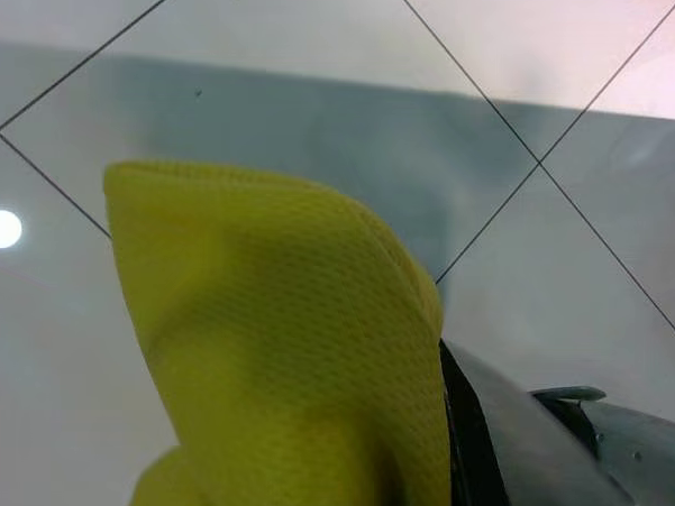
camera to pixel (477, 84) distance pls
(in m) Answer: 0.812
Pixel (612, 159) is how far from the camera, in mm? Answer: 875
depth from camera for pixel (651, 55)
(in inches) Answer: 35.5
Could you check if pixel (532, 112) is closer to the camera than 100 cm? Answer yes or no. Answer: Yes
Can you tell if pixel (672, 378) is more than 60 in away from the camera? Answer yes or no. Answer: No
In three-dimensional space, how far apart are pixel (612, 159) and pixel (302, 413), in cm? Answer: 99.2
